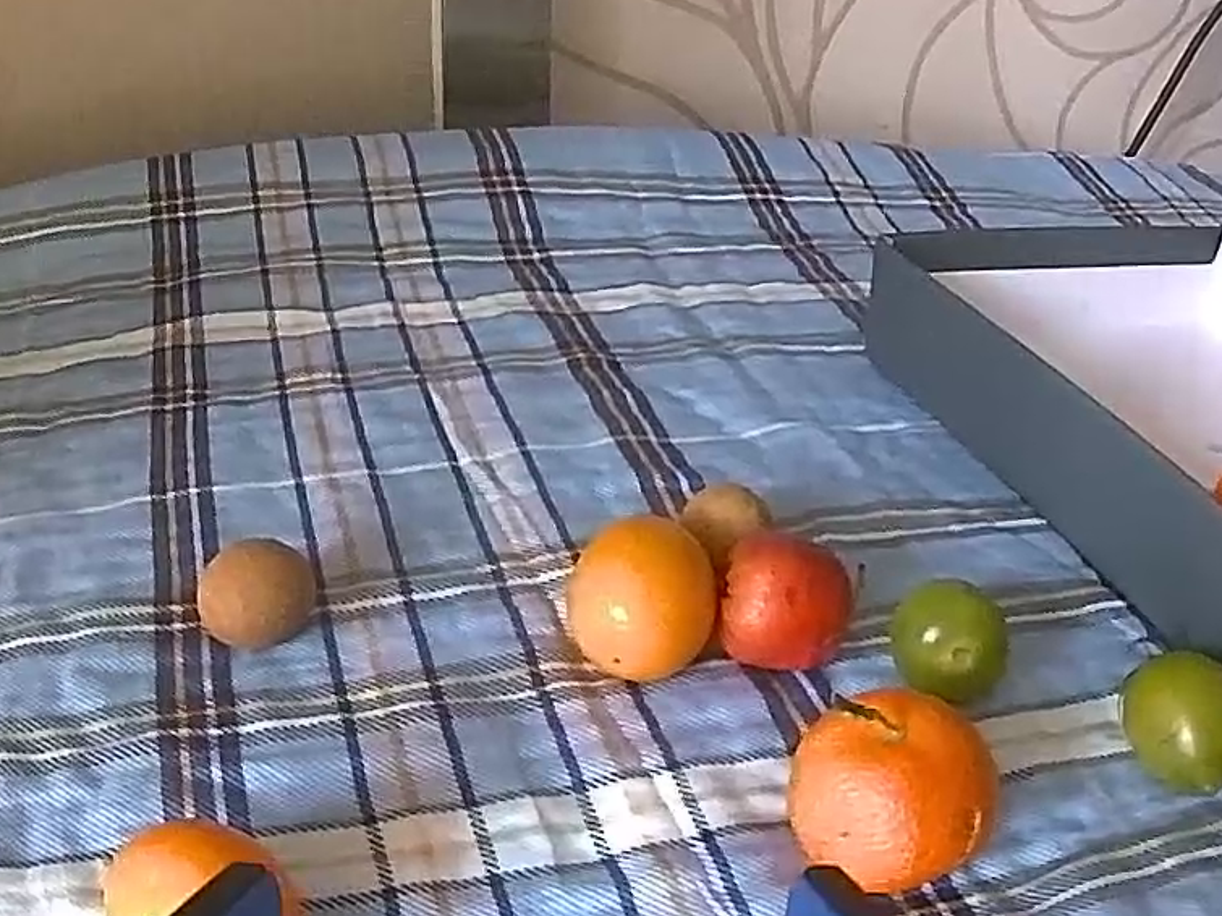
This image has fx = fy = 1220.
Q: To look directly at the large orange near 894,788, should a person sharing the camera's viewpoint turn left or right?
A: Right
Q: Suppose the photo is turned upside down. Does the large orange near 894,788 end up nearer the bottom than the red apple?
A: No
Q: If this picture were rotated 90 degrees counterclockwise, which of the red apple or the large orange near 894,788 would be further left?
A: The red apple
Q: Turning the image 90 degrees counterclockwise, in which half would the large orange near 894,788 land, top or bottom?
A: Top
